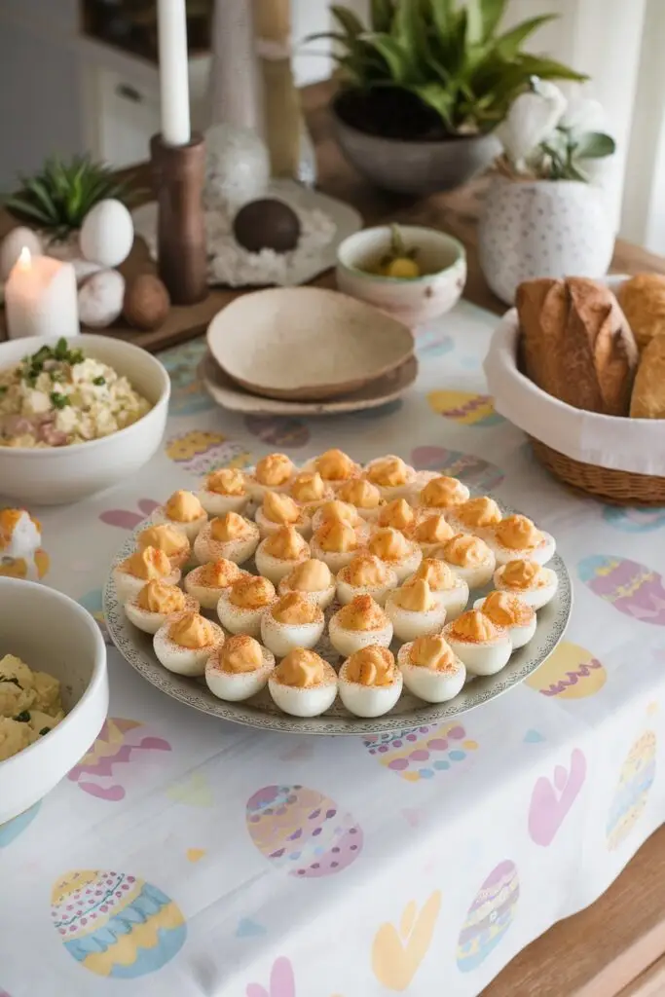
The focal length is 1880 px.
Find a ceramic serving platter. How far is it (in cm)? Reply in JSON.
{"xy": [339, 713], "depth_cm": 135.4}
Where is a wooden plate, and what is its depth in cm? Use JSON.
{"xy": [328, 408], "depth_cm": 169.5}
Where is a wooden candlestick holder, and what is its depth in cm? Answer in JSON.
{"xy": [180, 217], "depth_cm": 188.4}
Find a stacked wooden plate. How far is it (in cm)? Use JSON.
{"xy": [306, 355], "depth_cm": 178.1}
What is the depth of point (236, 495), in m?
1.502
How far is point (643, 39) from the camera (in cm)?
224.1
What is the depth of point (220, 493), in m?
1.502
